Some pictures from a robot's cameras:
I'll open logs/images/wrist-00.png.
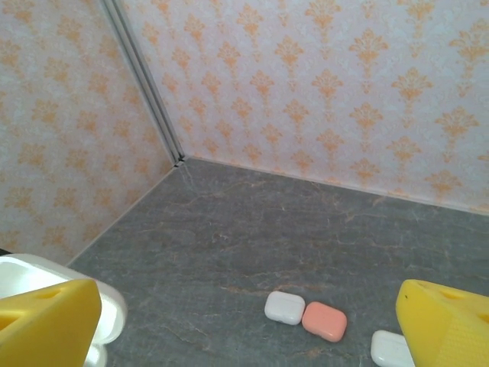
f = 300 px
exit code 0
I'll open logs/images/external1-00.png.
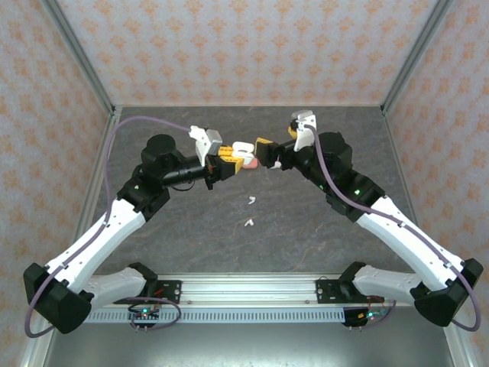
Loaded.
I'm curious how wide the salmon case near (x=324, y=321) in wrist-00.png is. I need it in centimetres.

It measures about 5.9 cm.

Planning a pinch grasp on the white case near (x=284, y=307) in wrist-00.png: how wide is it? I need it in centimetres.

Just about 5.9 cm.

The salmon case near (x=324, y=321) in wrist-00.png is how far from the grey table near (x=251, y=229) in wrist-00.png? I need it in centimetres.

Around 24.2 cm.

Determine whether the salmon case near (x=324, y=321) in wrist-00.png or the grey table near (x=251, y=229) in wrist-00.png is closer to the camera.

Closer: the salmon case

